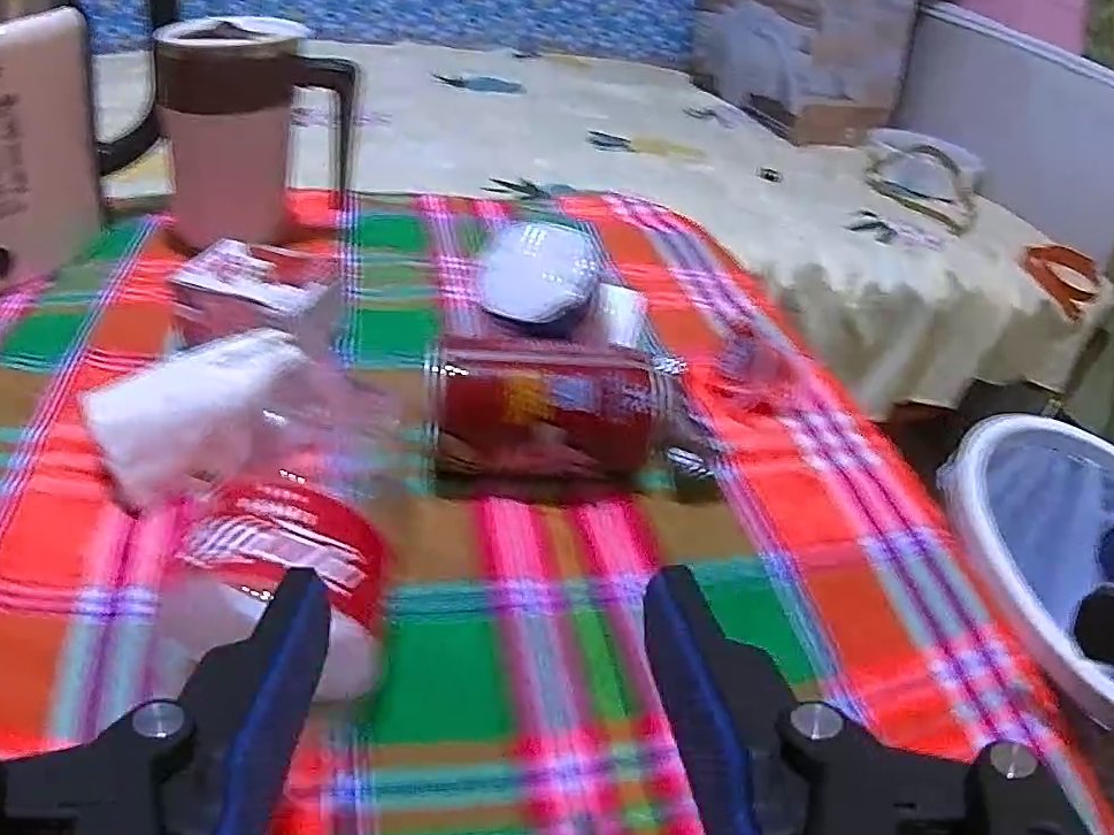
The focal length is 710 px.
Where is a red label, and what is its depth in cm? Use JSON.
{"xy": [287, 539], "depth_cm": 16.2}
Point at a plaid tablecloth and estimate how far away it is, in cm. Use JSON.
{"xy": [552, 701], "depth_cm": 19.6}
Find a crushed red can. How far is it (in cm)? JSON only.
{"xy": [552, 413], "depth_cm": 24.5}
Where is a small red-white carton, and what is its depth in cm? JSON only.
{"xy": [241, 286], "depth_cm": 30.2}
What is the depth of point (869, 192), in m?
0.984
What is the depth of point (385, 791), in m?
0.167
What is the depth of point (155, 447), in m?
0.231
